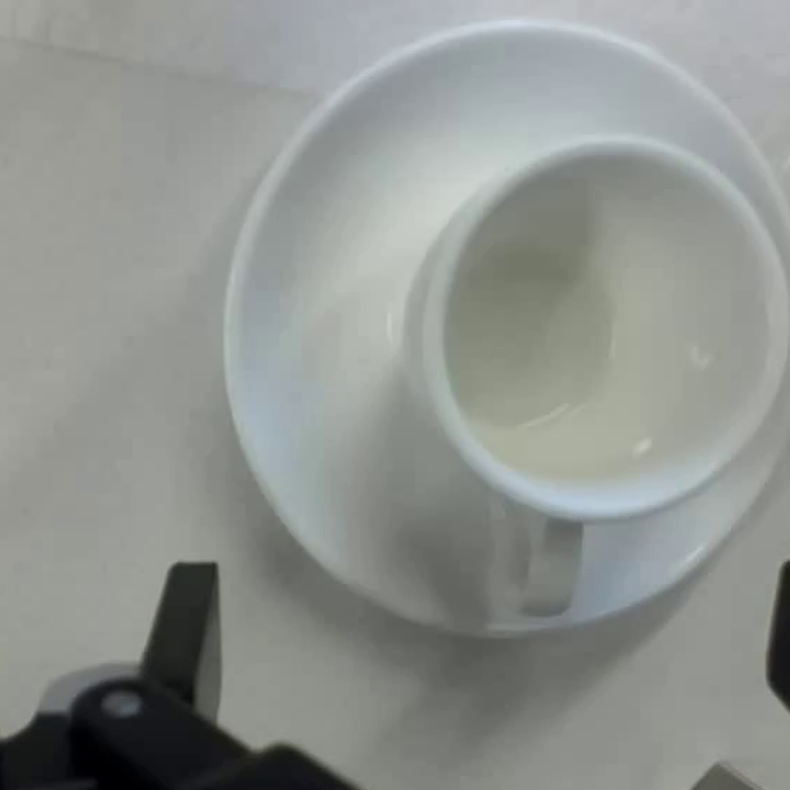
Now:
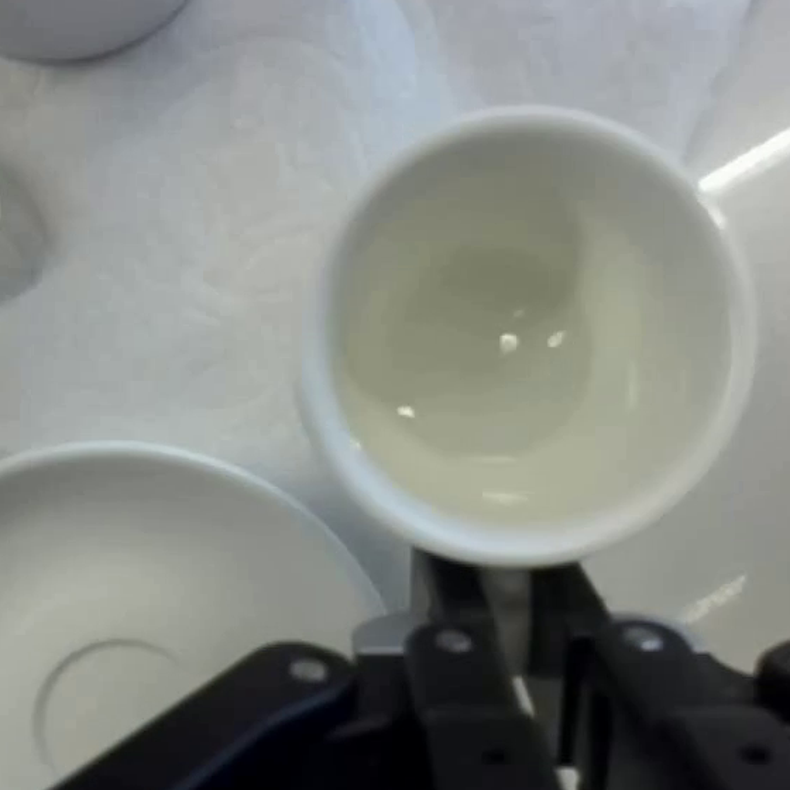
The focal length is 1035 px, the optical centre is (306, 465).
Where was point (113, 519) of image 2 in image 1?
[457, 115]
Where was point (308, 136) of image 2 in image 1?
out of view
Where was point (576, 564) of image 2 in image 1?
on the gripper
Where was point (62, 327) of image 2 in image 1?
out of view
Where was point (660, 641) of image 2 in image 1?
on the gripper
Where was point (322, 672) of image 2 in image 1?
on the gripper
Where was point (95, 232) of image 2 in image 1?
out of view
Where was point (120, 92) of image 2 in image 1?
out of view
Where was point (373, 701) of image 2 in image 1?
on the gripper
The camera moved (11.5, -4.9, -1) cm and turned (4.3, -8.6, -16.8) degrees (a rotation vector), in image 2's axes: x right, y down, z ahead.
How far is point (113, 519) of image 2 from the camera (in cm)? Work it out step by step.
Match in image 1: (457, 115)
Lens distortion: small
Without the rotation = (457, 115) rotated by (-4.3, 8.6, 16.8) degrees = (700, 268)
Parallax in x = 700 - 113 = 587 px
Pixels from centre = 700 - 306 = 394 px
Depth = (focal length * move right - pixels from centre * move ahead) / parallax = (1035 * 11.5 - 394 * (-1)) / 587 = (11902.5 - (-394)) / 587 = 12296.5 / 587 = 20.9 cm
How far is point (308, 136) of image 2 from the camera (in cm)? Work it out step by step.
Match in image 1: out of view, so can't triangulate
Depth ≈ 21.6 cm
